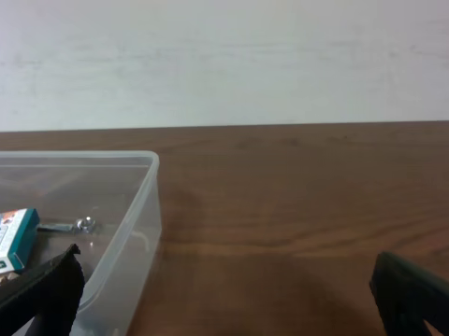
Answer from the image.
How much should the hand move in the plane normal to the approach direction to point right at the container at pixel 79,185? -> 16.3 cm left, 8.7 cm down
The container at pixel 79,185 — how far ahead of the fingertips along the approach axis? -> 22.3 cm
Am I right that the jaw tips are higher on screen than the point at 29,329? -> yes
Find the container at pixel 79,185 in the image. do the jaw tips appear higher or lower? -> lower
